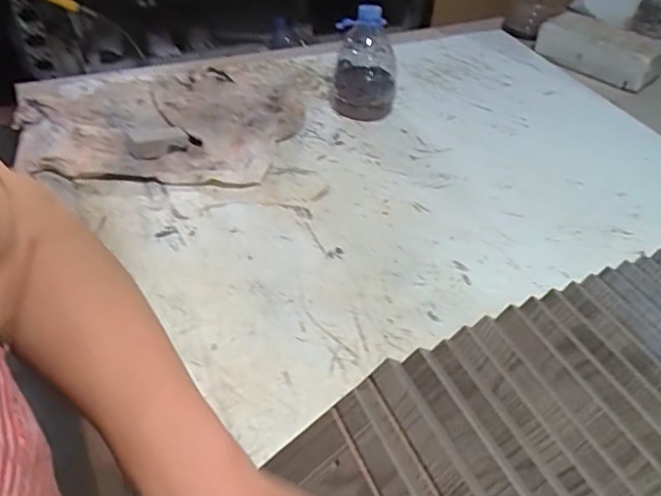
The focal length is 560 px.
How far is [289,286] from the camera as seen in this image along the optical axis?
58.6 cm

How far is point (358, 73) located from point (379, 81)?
0.037 m

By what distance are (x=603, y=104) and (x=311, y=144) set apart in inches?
20.04

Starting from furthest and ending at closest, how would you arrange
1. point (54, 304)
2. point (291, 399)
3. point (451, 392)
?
point (291, 399) → point (451, 392) → point (54, 304)

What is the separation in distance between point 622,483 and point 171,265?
1.479 feet

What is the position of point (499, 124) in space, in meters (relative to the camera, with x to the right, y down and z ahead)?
(0.271, -0.198, 0.897)

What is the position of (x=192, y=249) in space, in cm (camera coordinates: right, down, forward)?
(-15.2, 0.2, 62.2)

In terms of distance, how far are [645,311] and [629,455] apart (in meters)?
0.125

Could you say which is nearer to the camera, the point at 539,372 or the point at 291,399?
the point at 539,372

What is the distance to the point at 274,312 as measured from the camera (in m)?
0.559

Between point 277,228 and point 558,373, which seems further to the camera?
point 277,228

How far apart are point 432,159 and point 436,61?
0.339m

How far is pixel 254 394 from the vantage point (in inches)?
19.21

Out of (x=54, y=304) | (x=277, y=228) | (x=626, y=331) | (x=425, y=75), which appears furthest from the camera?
(x=425, y=75)

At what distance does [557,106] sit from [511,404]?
0.705m

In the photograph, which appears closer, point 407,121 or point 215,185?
point 215,185

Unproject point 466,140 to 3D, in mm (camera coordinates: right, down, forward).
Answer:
(212, -169, 876)

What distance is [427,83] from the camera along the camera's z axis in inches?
38.94

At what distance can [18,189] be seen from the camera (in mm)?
318

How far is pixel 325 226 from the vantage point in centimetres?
66.6

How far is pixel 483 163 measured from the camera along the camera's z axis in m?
0.824

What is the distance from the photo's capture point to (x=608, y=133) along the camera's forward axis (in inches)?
35.15

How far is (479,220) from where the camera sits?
689mm
